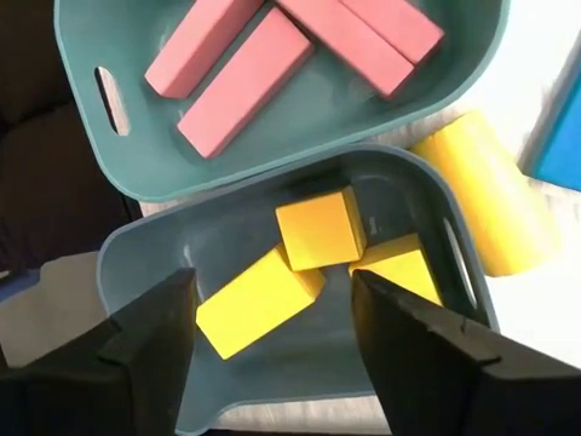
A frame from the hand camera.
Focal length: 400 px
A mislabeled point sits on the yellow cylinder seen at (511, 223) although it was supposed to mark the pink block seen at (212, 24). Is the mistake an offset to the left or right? Right.
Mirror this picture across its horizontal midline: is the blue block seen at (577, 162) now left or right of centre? Right.
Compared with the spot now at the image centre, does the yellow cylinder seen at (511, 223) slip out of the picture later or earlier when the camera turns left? Earlier.
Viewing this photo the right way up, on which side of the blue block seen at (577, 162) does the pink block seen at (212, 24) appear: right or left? Left.
